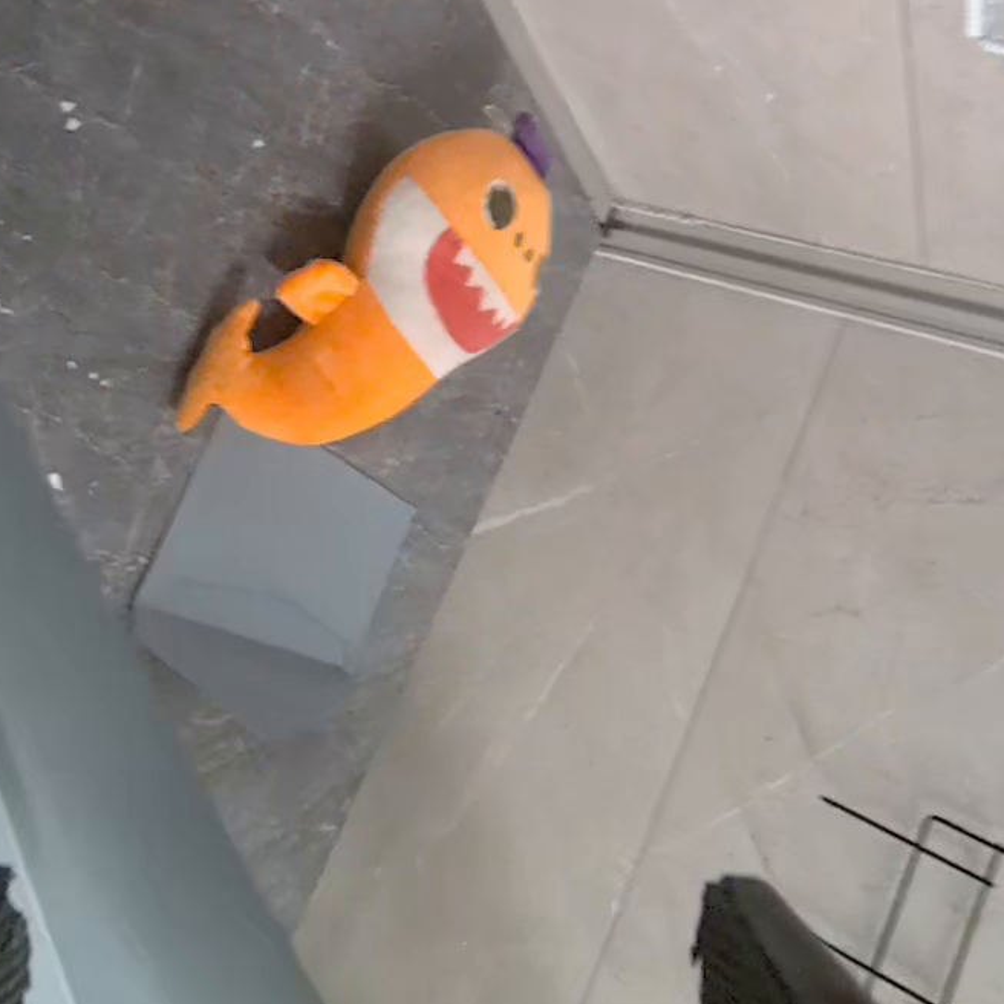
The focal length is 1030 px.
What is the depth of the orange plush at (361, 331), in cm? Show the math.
True size ≈ 19.7 cm
Edge pixels: (256, 431), (538, 165)
Size in pixels = √((538 − 256)² + (431 − 165)²) = 388 px
Depth = focal length × true size ÷ size in pixels = 1030 × 19.7 ÷ 388 = 52.3 cm
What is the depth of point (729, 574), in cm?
76.5
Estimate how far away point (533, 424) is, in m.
0.887
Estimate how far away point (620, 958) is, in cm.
70.6
